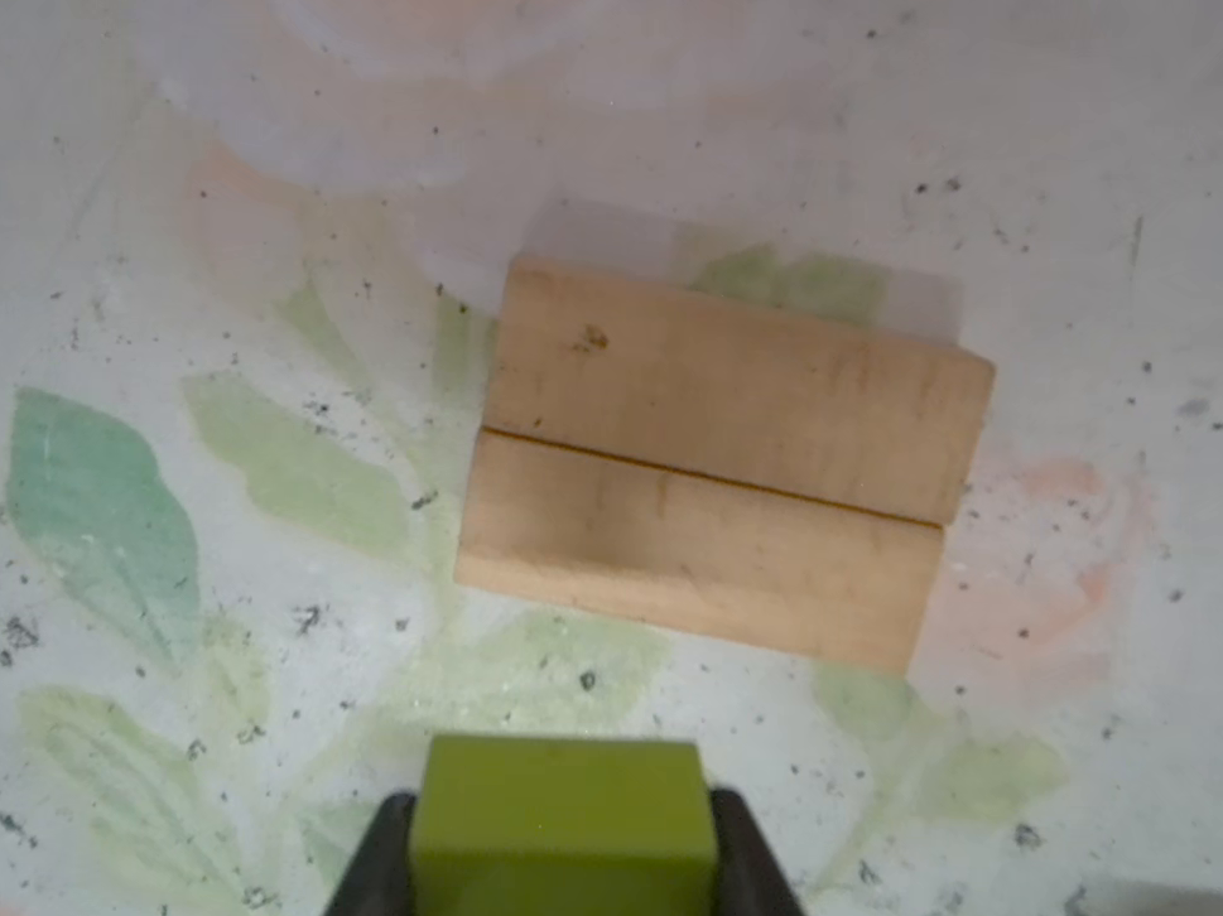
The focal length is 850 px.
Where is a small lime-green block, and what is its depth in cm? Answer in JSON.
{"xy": [564, 856], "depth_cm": 7.9}
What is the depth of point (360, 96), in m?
0.138
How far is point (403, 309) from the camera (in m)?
0.144
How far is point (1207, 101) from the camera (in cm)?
13.2
